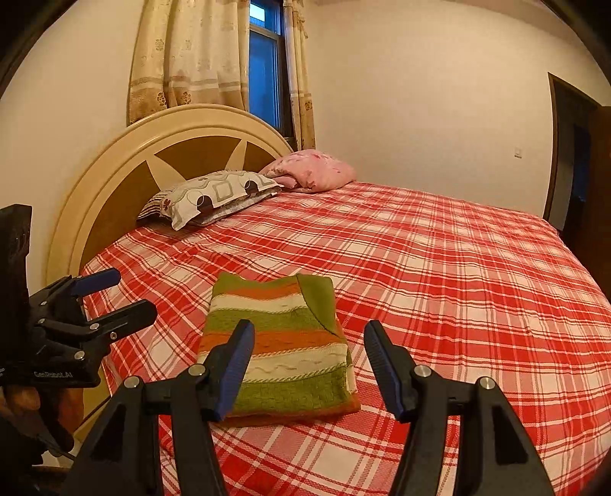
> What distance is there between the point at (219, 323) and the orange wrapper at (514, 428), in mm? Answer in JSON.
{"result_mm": null}
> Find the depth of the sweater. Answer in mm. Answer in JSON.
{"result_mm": 292}
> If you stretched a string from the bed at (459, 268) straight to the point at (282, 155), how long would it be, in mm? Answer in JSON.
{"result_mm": 1467}
